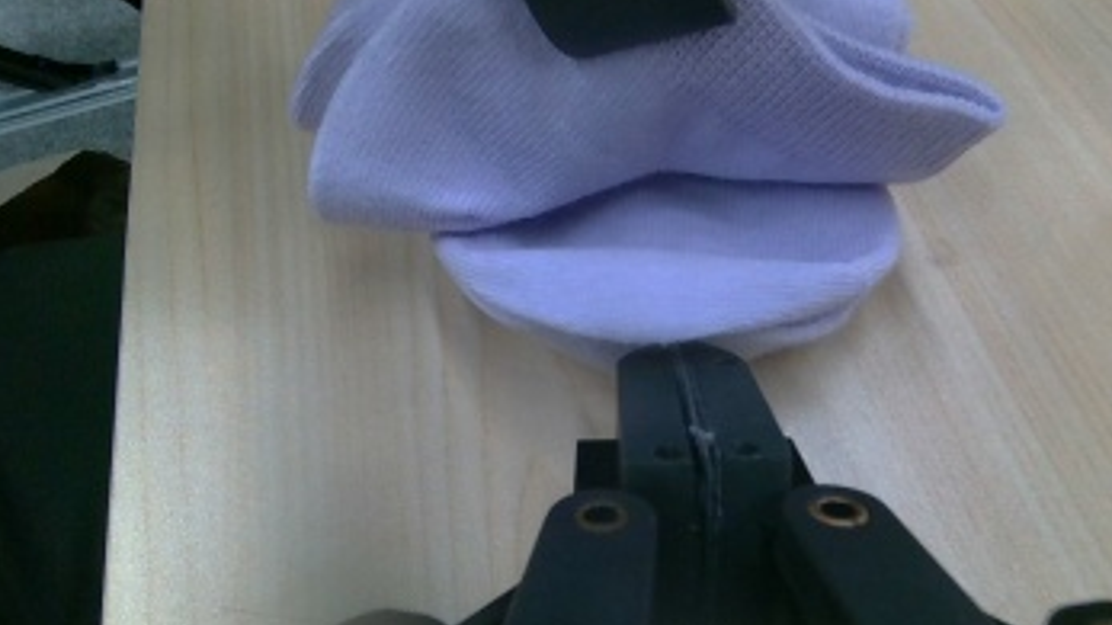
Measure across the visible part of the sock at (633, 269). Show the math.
True size ≈ 6.3 cm
Edges: (458, 281), (896, 253)
Apparent size = √((896 − 458)² + (281 − 253)²) = 439 px
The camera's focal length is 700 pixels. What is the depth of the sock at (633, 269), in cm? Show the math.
Depth = focal length × true size ÷ apparent size = 700 × 6.3 ÷ 439 = 10.0 cm
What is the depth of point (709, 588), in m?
0.07
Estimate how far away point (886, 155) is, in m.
0.10
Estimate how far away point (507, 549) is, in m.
0.11
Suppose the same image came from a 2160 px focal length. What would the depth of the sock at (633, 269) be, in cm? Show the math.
Depth = focal length × true size ÷ apparent size = 2160 × 6.3 ÷ 439 = 31.0 cm
